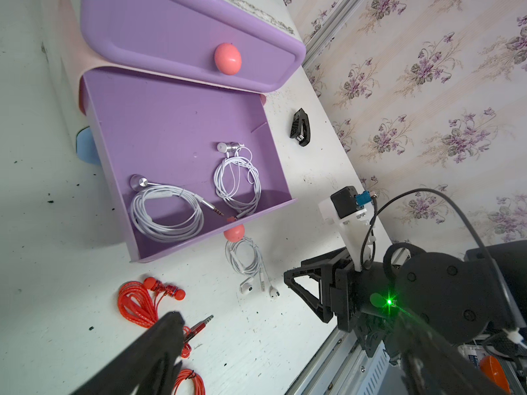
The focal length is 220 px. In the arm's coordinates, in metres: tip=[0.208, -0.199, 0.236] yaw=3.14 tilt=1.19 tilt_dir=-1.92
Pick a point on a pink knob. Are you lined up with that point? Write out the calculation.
Pink knob: pixel (226, 52)
Spot straight below the gripper: (153, 340)
Offset right in the image ≈ -0.049 m, after correcting for the viewing angle (in raw pixels, the point is right of the landing spot)
Offset up in the image ≈ 0.188 m
Image right, in the arm's axes = (cos(yaw), sin(yaw)) = (cos(3.14), sin(3.14)) = (-1.000, 0.002)
Image up, in the arm's axes = (-sin(yaw), cos(yaw)) = (-0.002, -1.000)
Move = offset right × image right + offset up × image up = -0.049 × (-1.000, 0.002) + 0.188 × (-0.002, -1.000) = (0.049, -0.188) m
New position = tip + move = (0.208, -0.199) + (0.049, -0.188) = (0.257, -0.387) m
Distance to move = √(0.049² + (-0.188)²) = 0.194 m
Lined up (within 0.02 m)? 0.194 ≥ 0.02, so no
